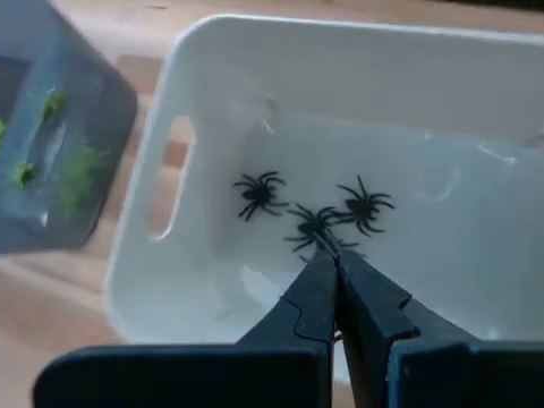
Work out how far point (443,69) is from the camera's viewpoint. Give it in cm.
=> 15.0 cm or so.
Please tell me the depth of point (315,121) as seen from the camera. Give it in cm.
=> 22.0 cm, roughly.
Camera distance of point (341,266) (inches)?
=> Roughly 3.6 in.
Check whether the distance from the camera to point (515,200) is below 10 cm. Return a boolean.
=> false
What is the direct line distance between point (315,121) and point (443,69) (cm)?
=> Approximately 8.4 cm.
